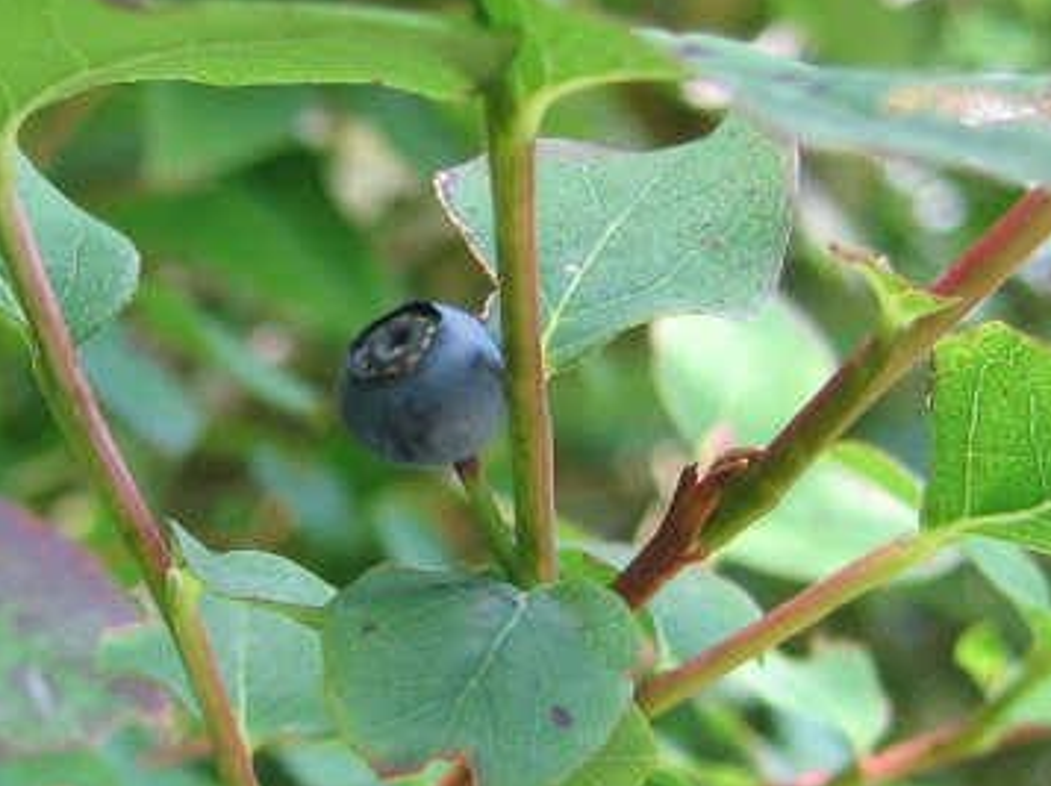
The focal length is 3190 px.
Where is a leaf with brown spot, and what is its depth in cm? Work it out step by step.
Position in the image: (478, 675)
Edges: (325, 660), (631, 690)
Span in pixels = sqrt((631 - 325)^2 + (690 - 660)^2) = 307 px
True span: about 1.5 cm
Depth = focal length * true span / span in pixels = 3190 * 1.5 / 307 = 15.6 cm
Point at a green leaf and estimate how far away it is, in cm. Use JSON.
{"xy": [172, 48], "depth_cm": 14.9}
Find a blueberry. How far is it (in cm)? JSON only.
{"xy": [422, 384], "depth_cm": 16.8}
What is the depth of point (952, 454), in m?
0.18
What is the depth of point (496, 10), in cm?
14.6
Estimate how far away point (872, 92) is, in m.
0.14
